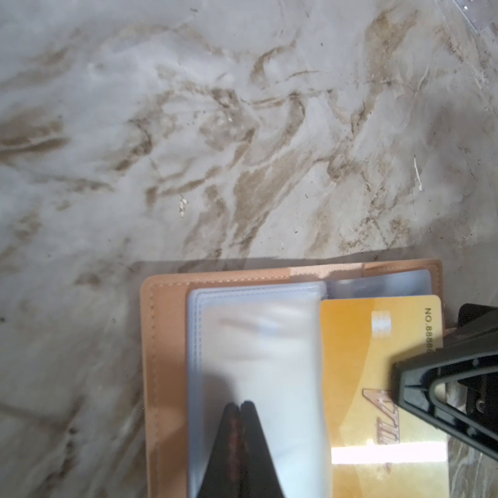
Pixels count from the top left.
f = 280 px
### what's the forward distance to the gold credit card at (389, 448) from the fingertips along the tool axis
0.4 inches

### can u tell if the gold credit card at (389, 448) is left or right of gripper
right

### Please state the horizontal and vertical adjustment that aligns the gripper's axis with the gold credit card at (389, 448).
2.5 inches to the right; 1.2 inches down

